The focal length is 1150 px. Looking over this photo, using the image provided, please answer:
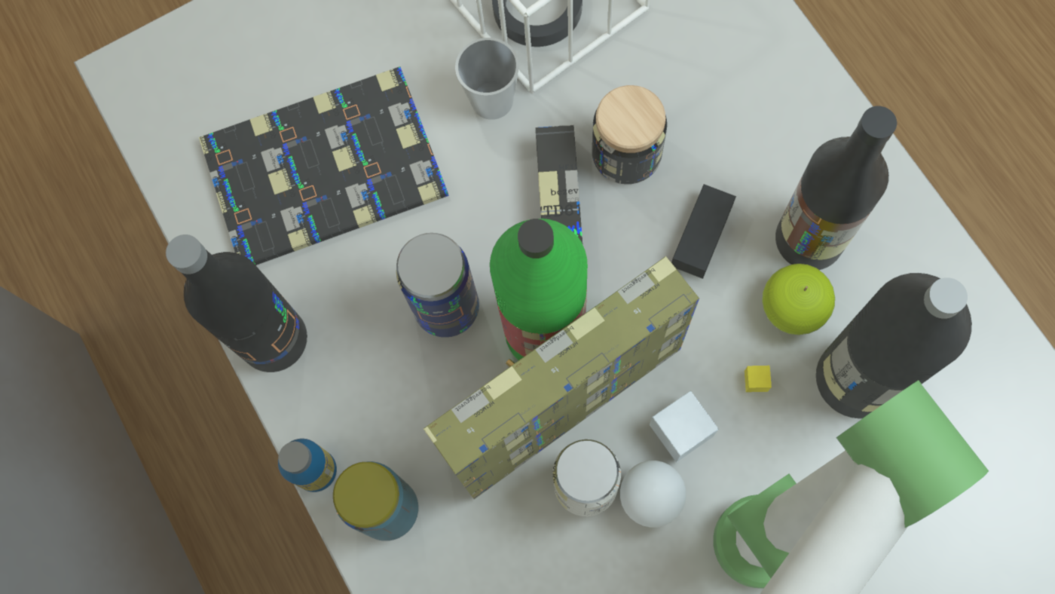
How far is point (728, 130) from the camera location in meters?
1.309

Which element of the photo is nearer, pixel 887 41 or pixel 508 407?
pixel 508 407

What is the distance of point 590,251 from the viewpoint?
1275 millimetres

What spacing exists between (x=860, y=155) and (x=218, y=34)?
30.48 inches

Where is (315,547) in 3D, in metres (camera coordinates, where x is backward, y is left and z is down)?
(-1.896, 0.350, 0.413)

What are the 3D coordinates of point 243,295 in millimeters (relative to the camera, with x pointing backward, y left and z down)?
(-1058, 261, -1)

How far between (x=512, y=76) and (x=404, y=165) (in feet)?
0.516

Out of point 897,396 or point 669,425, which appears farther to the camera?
point 669,425

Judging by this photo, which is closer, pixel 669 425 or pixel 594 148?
pixel 669 425

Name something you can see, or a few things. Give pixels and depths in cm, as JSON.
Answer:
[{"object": "block", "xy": [683, 426], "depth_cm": 116.8}, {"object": "ball", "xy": [652, 494], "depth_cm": 113.2}]

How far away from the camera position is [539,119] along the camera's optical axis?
4.339 ft

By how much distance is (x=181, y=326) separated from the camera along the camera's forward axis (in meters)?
2.012

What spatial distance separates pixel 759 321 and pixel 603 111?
281 millimetres

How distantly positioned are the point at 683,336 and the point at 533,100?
1.130 ft

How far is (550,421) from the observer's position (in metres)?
1.097

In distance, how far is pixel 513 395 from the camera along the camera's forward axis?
103.0 cm

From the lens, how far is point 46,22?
2.193 metres

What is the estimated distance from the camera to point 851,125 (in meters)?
1.305
